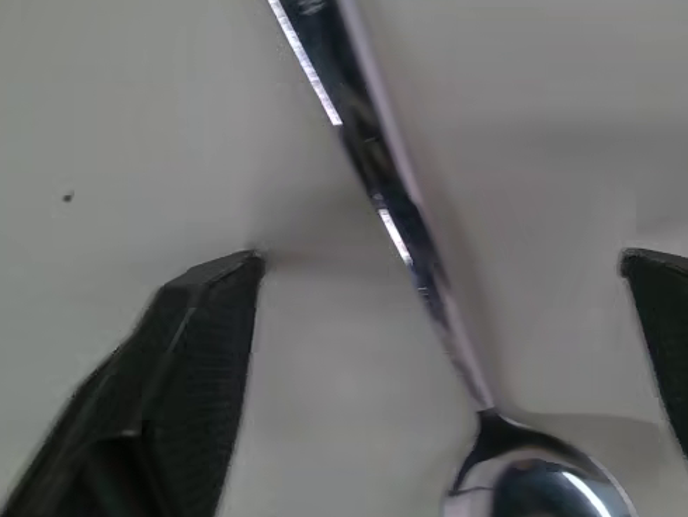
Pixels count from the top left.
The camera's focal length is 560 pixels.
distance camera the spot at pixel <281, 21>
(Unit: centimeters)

approximately 8.1 cm

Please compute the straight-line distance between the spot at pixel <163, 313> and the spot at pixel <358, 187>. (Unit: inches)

approximately 1.6 in

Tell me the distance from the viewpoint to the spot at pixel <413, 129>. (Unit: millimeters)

approximately 93 mm

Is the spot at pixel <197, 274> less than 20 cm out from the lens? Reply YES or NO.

YES

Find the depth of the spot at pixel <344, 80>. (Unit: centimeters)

approximately 8.5 cm

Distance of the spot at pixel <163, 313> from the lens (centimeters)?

approximately 6.9 cm

